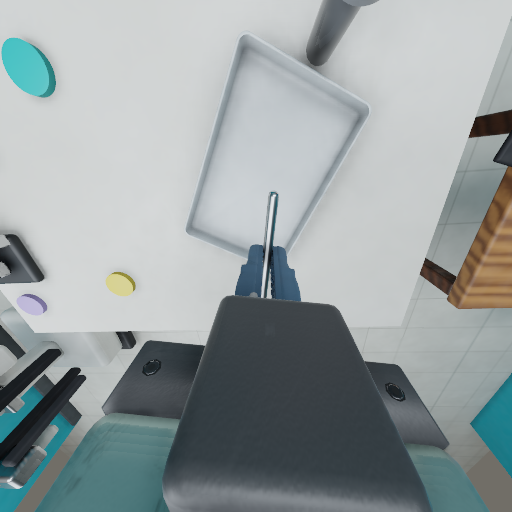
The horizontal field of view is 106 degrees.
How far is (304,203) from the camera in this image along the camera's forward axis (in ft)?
0.877

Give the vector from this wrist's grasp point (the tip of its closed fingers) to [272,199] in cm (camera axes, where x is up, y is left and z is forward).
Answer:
(3.9, -0.2, -3.0)

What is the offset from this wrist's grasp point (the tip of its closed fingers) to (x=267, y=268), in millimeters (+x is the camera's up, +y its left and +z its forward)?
(-12, 0, -5)

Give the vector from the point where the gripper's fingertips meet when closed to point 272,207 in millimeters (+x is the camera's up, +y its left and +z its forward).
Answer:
(34, -2, -28)

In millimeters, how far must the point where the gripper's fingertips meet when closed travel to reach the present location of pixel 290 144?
156

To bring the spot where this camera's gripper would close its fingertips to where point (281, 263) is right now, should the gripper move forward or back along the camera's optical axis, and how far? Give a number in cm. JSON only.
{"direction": "back", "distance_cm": 3.3}

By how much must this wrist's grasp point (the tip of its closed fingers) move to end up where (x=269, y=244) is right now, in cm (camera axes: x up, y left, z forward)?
(0.7, -0.1, -1.5)

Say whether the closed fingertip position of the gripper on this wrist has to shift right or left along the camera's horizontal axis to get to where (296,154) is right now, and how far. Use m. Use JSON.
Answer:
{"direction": "right", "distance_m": 0.041}

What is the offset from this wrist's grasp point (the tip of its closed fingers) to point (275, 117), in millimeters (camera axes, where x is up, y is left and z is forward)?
(161, -13, 57)

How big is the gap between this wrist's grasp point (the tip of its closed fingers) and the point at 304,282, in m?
0.183

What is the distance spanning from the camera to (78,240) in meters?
0.312

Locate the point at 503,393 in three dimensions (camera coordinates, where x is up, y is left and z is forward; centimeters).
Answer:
(-134.2, -241.6, 187.0)

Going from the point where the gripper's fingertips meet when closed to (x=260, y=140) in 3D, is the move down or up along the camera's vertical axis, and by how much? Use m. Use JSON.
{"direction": "up", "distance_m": 0.141}

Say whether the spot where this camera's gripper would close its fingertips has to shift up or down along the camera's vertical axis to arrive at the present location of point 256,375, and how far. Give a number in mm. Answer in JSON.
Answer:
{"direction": "down", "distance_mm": 22}

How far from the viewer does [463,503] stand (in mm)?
35

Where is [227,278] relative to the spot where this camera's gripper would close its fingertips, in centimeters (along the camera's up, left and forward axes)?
(-4.1, 5.9, 16.4)

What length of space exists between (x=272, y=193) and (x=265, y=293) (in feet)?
0.287

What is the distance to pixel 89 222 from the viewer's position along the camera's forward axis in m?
0.298
